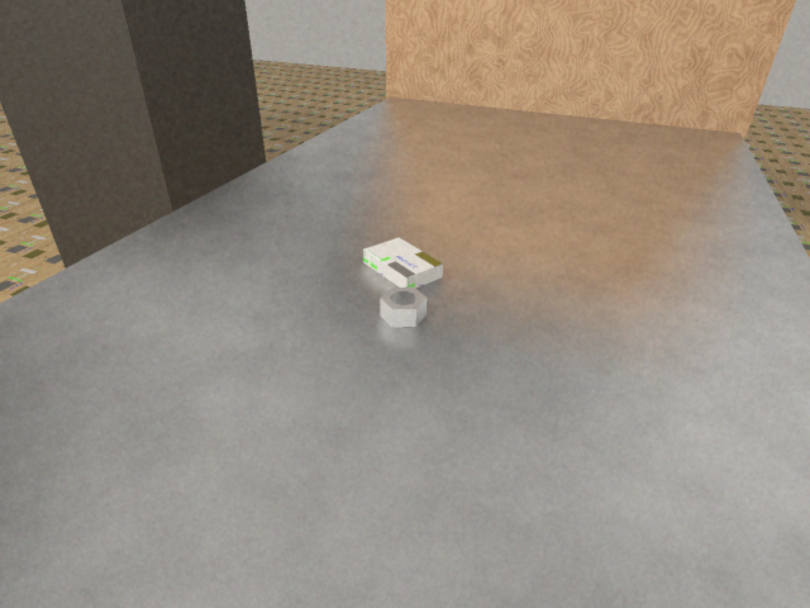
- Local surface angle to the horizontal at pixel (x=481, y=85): 90°
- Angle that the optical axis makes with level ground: 33°
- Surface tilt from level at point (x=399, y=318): 90°
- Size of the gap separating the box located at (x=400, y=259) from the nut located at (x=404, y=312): 22 mm
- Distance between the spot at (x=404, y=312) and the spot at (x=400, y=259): 100 mm
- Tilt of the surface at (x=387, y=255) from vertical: 89°
